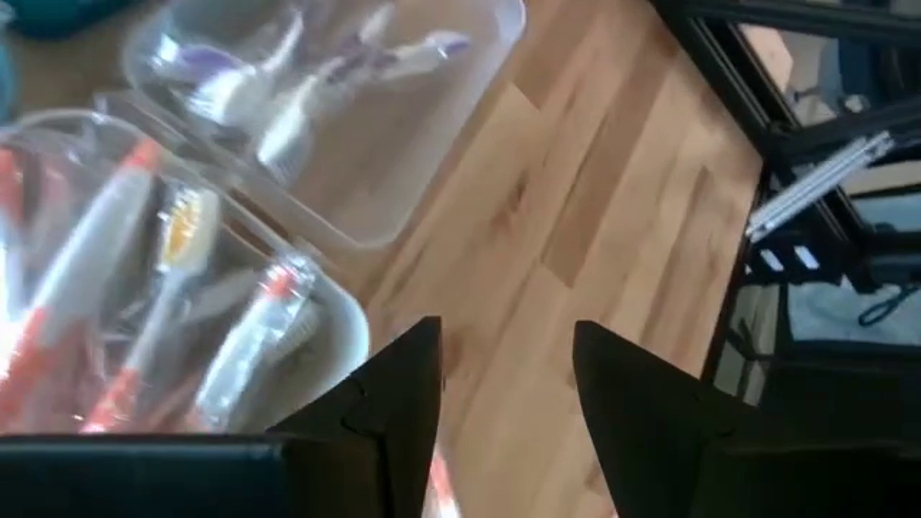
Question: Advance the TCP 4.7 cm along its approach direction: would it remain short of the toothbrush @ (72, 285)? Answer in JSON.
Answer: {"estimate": false}

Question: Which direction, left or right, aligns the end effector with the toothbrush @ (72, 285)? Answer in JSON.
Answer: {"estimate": "left"}

